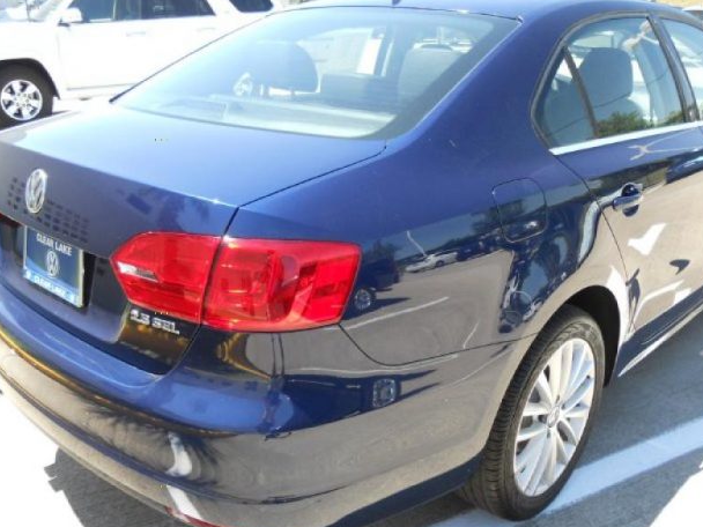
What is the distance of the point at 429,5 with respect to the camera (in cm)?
285

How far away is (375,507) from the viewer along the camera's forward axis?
198 cm

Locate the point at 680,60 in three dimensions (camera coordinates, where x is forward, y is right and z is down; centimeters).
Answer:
(325, 146, -90)

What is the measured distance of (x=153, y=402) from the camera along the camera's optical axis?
1.82m

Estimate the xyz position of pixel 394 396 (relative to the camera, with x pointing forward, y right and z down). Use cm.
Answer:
(188, 11, 34)

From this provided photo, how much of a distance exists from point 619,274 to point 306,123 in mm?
1220

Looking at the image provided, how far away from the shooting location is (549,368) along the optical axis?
2.45 m

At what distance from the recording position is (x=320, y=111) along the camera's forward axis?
95.6 inches

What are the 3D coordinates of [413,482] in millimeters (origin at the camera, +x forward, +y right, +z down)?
(2043, 169, 597)

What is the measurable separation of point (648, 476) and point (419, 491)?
1209mm

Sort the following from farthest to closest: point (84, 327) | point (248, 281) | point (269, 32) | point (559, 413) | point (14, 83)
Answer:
point (14, 83) > point (269, 32) > point (559, 413) > point (84, 327) > point (248, 281)

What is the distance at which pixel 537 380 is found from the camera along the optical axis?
237 cm

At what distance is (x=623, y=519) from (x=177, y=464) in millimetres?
1640

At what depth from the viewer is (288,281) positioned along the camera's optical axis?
5.61 ft

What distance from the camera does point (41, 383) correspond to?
7.01 feet

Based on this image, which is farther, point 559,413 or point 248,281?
point 559,413

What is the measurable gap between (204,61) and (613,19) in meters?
1.63

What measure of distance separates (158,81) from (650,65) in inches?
78.9

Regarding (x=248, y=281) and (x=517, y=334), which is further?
(x=517, y=334)

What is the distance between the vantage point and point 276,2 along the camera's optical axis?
11157 millimetres

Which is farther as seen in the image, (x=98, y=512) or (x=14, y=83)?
(x=14, y=83)

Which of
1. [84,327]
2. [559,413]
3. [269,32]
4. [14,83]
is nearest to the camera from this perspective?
[84,327]

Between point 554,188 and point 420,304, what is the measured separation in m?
0.67
